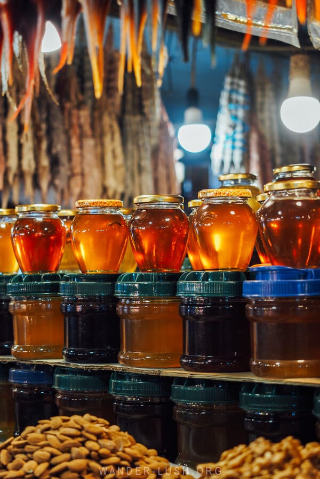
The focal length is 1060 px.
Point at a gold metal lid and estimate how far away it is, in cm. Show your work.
Location: (224, 192)
Opposite edges: (198, 193), (250, 192)
Size in pixels = sqrt((250 - 198)^2 + (193 - 192)^2) = 52 px
Physical size: about 8.5 cm
Distance from the camera = focal length * physical size / size in pixels = 1060 * 8.5 / 52 = 173.3 cm
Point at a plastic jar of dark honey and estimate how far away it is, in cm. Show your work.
Location: (214, 322)
Opposite edges: (208, 272), (219, 371)
Size in pixels = sqrt((219 - 208)^2 + (371 - 272)^2) = 100 px
Physical size: about 15.5 cm
Distance from the camera = focal length * physical size / size in pixels = 1060 * 15.5 / 100 = 164.3 cm
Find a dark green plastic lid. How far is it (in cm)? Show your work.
Location: (274, 397)
Opposite edges: (239, 396), (311, 399)
Size in pixels = sqrt((311 - 239)^2 + (399 - 396)^2) = 72 px
Physical size: about 10.7 cm
Distance from the camera = focal length * physical size / size in pixels = 1060 * 10.7 / 72 = 157.5 cm
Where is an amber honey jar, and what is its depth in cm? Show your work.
Location: (149, 320)
Opposite edges: (145, 273), (153, 366)
Size in pixels = sqrt((153 - 145)^2 + (366 - 273)^2) = 93 px
Physical size: about 15.3 cm
Distance from the camera = focal length * physical size / size in pixels = 1060 * 15.3 / 93 = 174.4 cm
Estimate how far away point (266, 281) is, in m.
1.556
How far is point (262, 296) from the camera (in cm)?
155.5
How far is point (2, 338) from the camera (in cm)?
198.2
